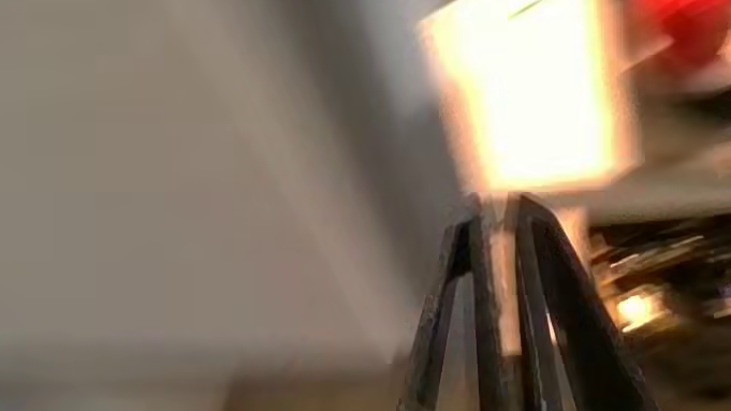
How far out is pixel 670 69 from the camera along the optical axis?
1.560 feet

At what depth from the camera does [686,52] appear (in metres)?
0.45

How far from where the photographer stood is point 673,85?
0.49 meters

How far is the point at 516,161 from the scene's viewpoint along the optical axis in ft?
1.67

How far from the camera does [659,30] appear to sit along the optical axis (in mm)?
453

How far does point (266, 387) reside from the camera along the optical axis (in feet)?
4.50

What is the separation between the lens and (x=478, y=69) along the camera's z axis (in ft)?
1.92
